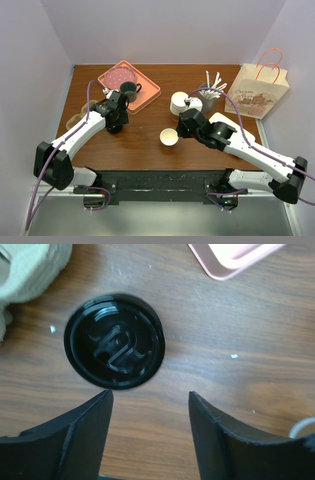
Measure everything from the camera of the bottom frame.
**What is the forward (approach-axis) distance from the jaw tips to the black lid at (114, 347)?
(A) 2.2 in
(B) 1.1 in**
(A)

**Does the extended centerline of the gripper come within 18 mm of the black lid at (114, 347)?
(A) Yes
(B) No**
(B)

